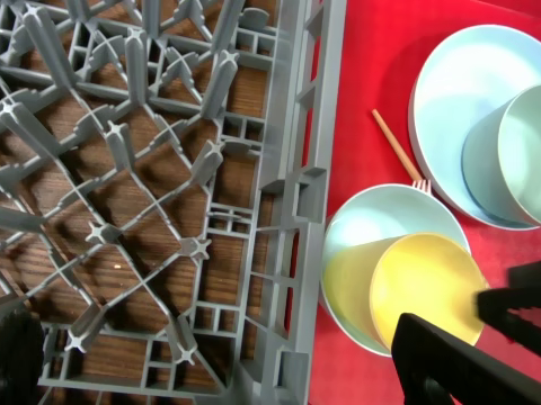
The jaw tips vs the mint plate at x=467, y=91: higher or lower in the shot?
In the shot, the jaw tips appear lower than the mint plate at x=467, y=91.
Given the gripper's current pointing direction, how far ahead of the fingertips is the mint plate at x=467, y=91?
Moving straight along its axis, the tool tip reaches the level of the mint plate at x=467, y=91 after 275 mm.
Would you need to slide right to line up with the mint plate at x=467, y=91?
yes
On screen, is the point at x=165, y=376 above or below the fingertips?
The point at x=165, y=376 appears below the fingertips in the photo.
